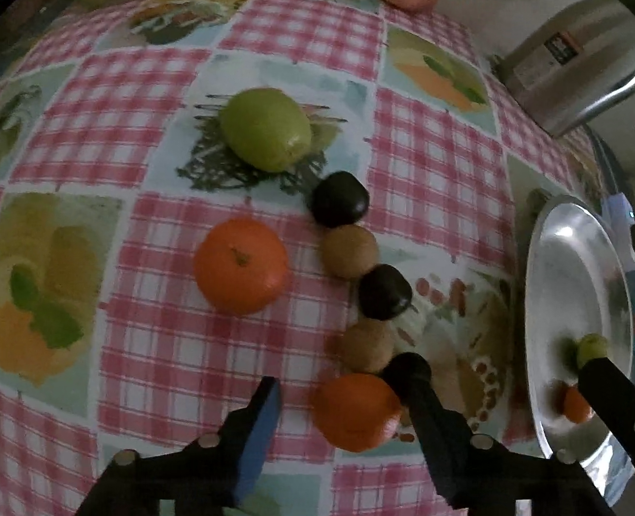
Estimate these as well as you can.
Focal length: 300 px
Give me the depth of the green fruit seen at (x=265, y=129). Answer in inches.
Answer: approx. 5.0 in
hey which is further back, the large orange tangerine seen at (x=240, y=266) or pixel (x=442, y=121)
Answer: pixel (x=442, y=121)
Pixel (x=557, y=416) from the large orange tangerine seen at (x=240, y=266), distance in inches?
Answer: approx. 10.2 in
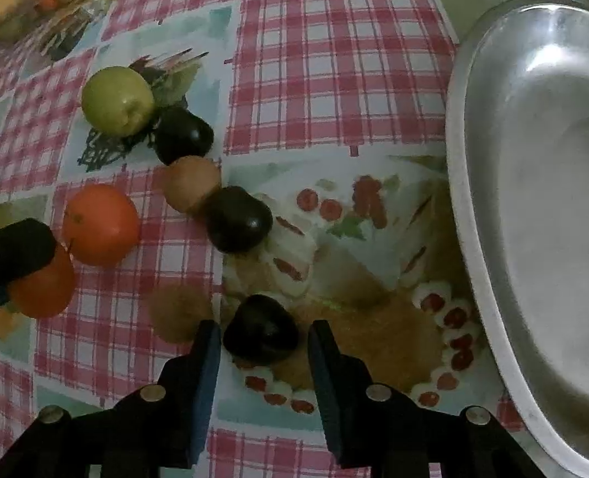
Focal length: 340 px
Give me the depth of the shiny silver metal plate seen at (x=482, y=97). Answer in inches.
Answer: approx. 4.5 in
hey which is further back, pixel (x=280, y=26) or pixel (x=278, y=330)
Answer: pixel (x=280, y=26)
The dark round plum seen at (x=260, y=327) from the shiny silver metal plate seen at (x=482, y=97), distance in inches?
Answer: approx. 5.0 in
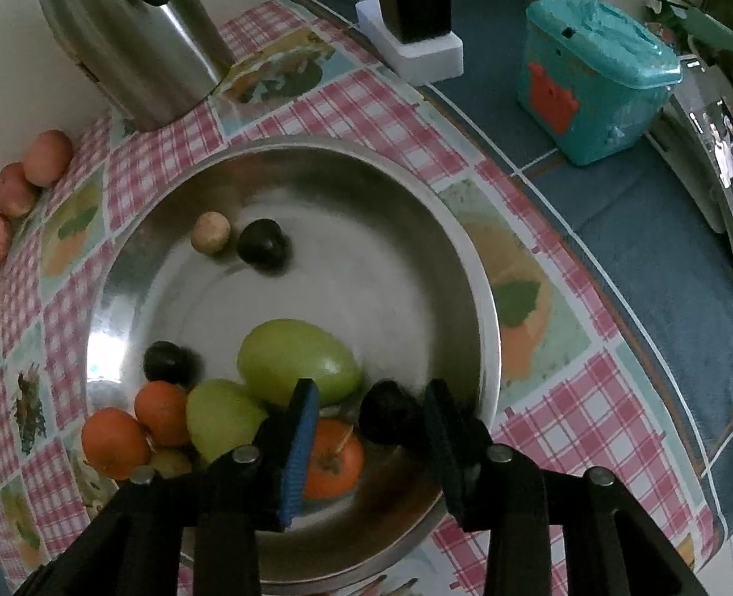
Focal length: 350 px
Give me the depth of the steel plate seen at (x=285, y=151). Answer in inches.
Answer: approx. 6.8 in
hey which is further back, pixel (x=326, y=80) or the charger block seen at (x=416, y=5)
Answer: pixel (x=326, y=80)
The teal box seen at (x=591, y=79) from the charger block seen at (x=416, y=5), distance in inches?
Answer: approx. 4.6 in
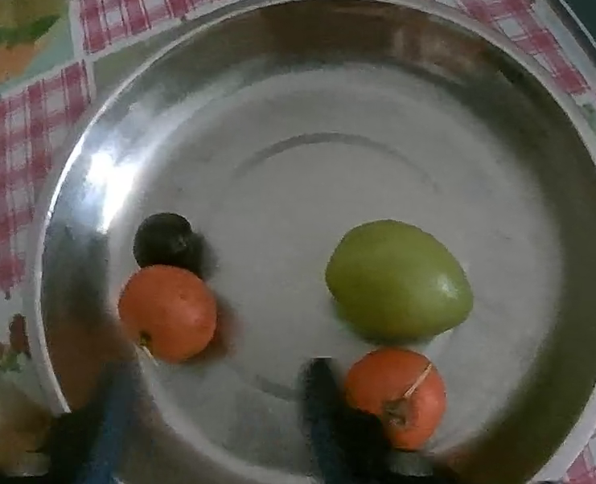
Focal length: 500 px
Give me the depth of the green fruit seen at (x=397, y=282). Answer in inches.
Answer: approx. 6.1 in
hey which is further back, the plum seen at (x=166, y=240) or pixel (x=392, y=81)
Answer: pixel (x=392, y=81)
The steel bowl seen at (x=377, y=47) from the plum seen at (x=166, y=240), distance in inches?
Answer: approx. 4.9 in
